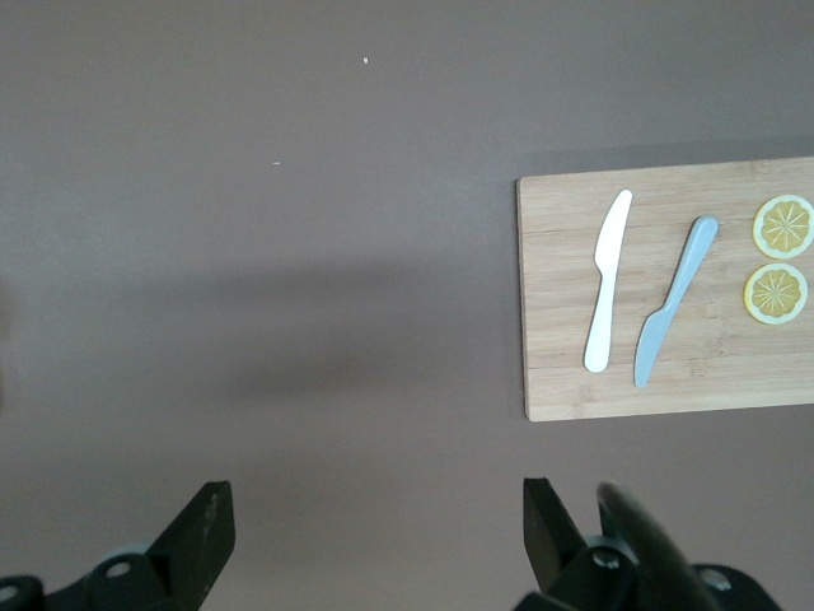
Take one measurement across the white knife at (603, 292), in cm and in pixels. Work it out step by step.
True size ≈ 16.7 cm
Edges: (592, 370), (617, 196)
Size in pixels = sqrt((617 - 592)^2 + (370 - 196)^2) = 176 px
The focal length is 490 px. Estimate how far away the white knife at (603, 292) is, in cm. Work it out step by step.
Distance = focal length * true size / size in pixels = 490 * 16.7 / 176 = 46.5 cm
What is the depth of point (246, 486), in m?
0.515
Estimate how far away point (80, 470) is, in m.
0.515
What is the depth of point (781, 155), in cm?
46.3
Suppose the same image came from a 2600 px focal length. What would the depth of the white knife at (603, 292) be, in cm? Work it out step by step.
Distance = focal length * true size / size in pixels = 2600 * 16.7 / 176 = 246.7 cm
